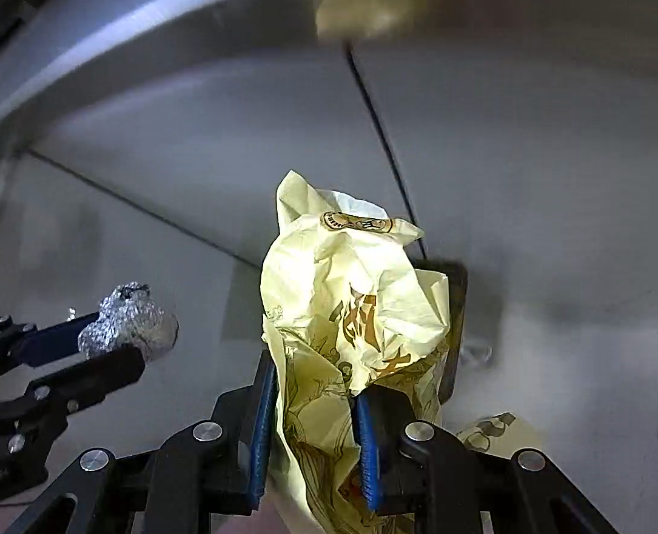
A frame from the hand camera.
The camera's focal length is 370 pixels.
Query: From the camera, how far is the surface at 84,203? Measure in centimeters. No need to be exact.
Result: 38
Query: depth from camera for the surface at 235,216
Measure in centimeters. No need to be exact.
Result: 47
Query: What's the depth to the surface at 251,150? Measure in centimeters. No need to be exact.
Result: 29
Query: Compare the depth of the surface at 325,134 and the surface at 544,312. Which is farther?
Result: surface at 544,312
Query: Check which of the surface at 318,421 and the surface at 45,33 is farther from the camera.
Result: surface at 45,33
